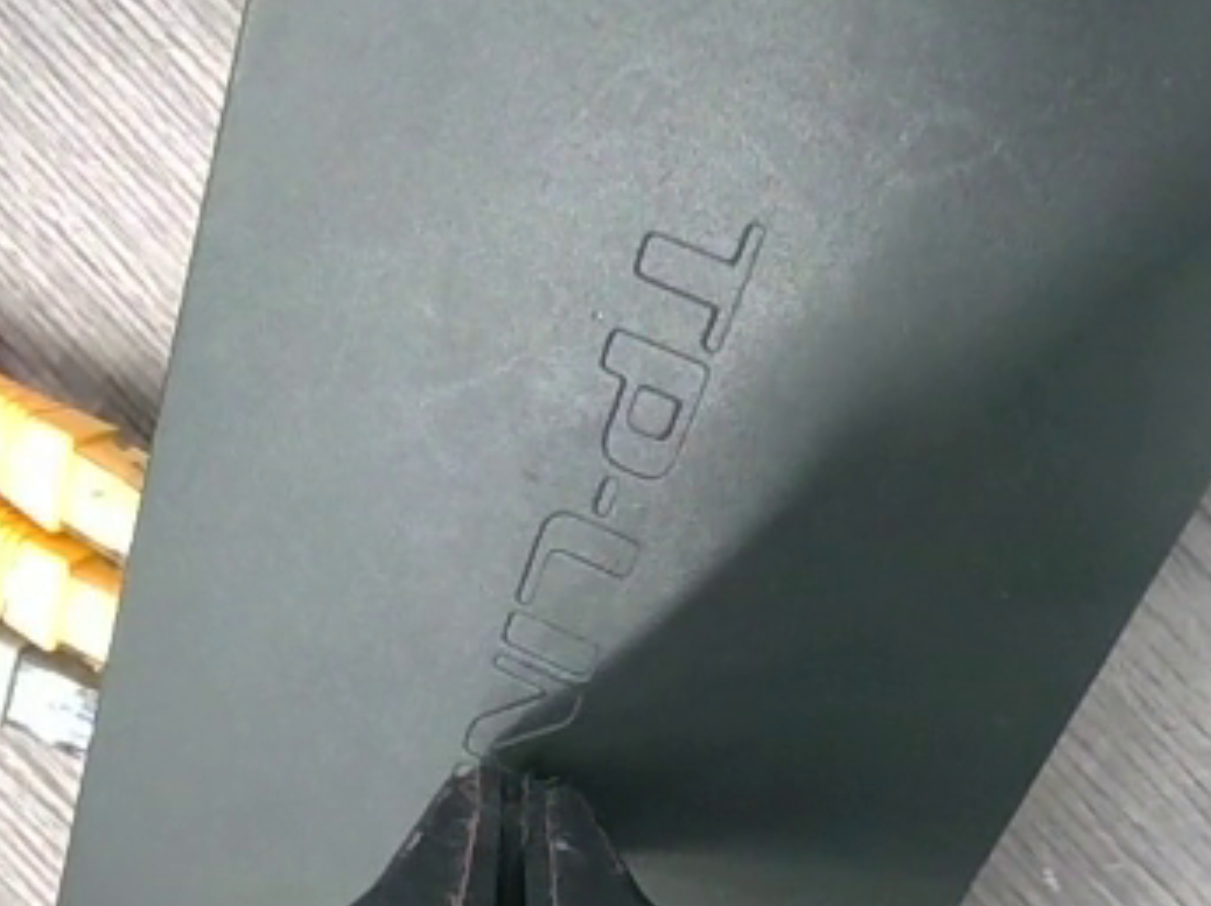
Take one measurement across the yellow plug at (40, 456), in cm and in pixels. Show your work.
True size ~ 1.4 cm
Endpoints: (16, 506), (66, 406)
Apparent size = sqrt((66 - 16)**2 + (506 - 406)**2) = 112 px
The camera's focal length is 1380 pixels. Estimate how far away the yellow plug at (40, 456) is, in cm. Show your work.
Depth = focal length * true size / apparent size = 1380 * 1.4 / 112 = 17.2 cm
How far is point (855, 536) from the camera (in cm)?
12.9
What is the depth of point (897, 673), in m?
0.133
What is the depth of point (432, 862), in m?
0.118
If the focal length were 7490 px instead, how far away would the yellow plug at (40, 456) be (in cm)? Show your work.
Depth = focal length * true size / apparent size = 7490 * 1.4 / 112 = 93.6 cm
